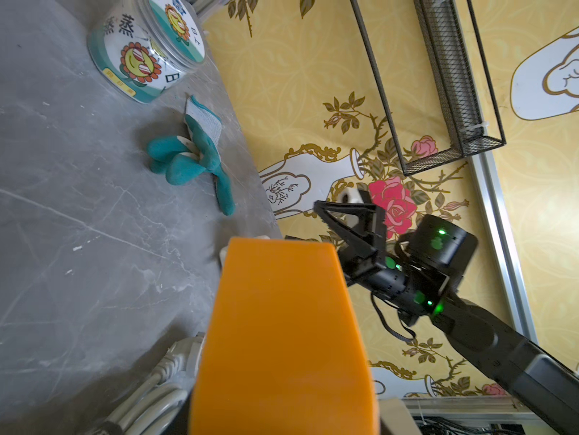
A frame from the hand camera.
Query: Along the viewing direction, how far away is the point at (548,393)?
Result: Approx. 9.8 inches
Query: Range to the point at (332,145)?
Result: Approx. 21.1 inches
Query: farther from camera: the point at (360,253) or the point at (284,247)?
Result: The point at (360,253)
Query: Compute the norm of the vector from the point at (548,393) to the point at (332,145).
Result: Approx. 17.5 inches
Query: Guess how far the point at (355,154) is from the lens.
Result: Approx. 20.9 inches
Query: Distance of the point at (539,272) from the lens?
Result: Approx. 20.1 inches
